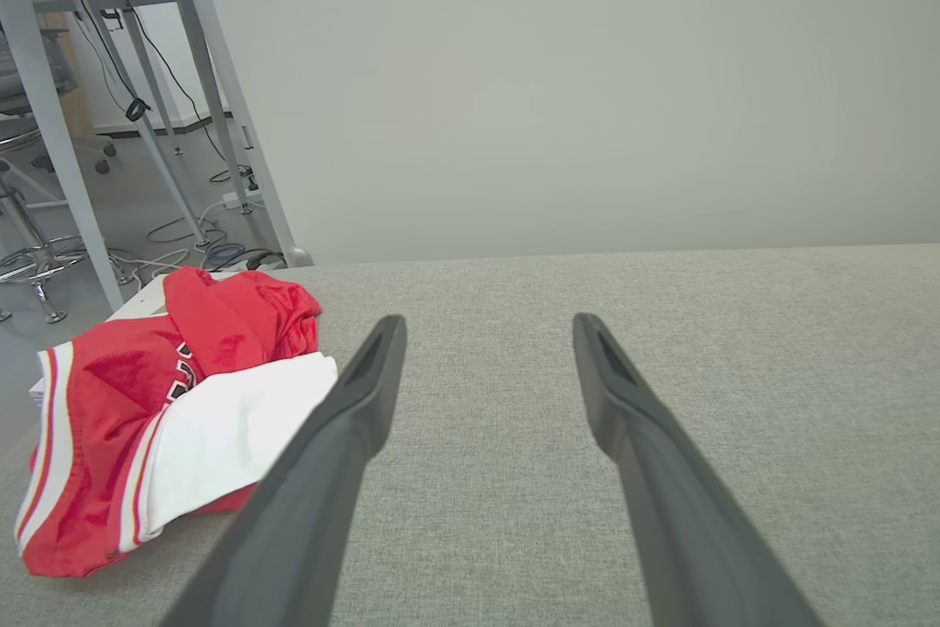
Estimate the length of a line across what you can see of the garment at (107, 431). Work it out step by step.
Real size ≈ 23.0 cm
Endpoints: (16, 539), (245, 272)
Size in pixels = sqrt((245 - 16)^2 + (539 - 272)^2) = 352 px
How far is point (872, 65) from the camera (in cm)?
49.6
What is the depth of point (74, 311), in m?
1.104
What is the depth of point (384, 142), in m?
0.629
